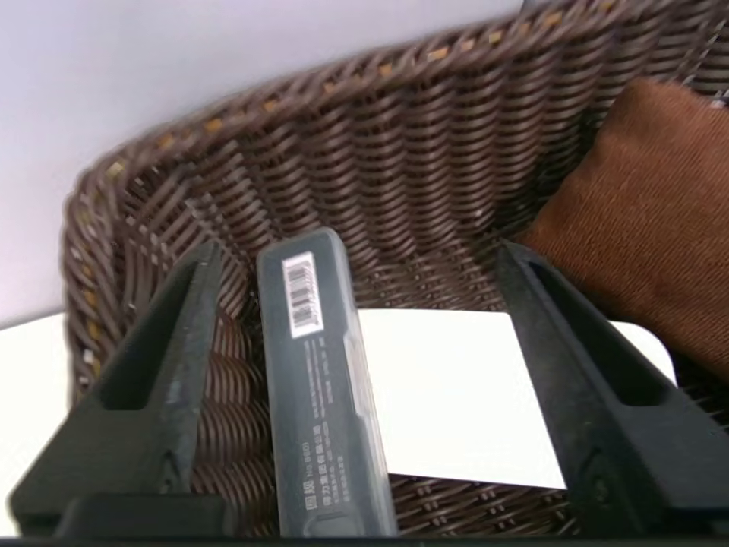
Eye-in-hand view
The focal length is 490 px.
[request] Is the distance from the camera to the grey case at <319, 396> smaller than the distance from the camera to the surface at <569, 202>?
Options: Yes | No
[reply] Yes
[request] please estimate depth for the brown cloth at <683, 229>
Options: 582 mm | 96 mm | 175 mm | 319 mm
[reply] 175 mm
[request] Between the surface at <370, 150> and the surface at <558, 161>, which is further from where the shot was taken?
Options: the surface at <558, 161> | the surface at <370, 150>
[reply] the surface at <558, 161>
[request] If you measured straight from the surface at <370, 150> to the white card at <456, 396> with a ruler, what would you get?
Options: 94 mm | 133 mm
[reply] 94 mm
[request] Figure out the depth difference between the surface at <700, 46> and the closer surface at <172, 148>
Options: 51 mm | 29 mm
[reply] 51 mm
